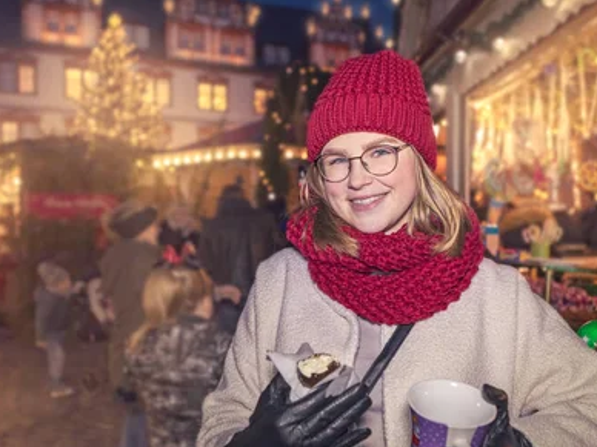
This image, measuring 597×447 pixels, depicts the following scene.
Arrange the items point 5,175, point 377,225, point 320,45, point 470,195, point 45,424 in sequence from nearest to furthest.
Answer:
1. point 377,225
2. point 45,424
3. point 470,195
4. point 5,175
5. point 320,45

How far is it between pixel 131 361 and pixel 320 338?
2234 millimetres

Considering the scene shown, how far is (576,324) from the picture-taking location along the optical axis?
10.4ft

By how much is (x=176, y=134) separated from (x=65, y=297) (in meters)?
32.3

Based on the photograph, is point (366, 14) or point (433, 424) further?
point (366, 14)

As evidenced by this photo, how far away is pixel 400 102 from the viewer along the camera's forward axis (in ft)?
5.85

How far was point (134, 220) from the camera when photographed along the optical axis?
18.9 feet

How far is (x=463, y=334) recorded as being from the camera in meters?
1.69

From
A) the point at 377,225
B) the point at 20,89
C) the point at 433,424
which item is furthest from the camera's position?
the point at 20,89

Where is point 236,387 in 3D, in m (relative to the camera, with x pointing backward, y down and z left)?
(-1.79, 0.51, 0.19)

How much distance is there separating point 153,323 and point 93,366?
582 centimetres

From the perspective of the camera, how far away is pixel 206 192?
24021mm

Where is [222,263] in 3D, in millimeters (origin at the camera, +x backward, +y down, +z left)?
(-7673, 531, 993)

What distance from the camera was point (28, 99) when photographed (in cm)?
3576

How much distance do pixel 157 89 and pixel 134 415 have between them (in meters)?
36.4

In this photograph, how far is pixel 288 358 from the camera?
1.45 meters

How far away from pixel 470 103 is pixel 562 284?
6.17 m

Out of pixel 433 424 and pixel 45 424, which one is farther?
pixel 45 424

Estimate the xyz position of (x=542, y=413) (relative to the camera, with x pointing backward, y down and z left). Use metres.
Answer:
(-1.55, 0.53, -0.68)

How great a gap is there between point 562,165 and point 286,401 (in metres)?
7.03

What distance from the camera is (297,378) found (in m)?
1.44

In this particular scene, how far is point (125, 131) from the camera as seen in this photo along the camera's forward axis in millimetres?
26930
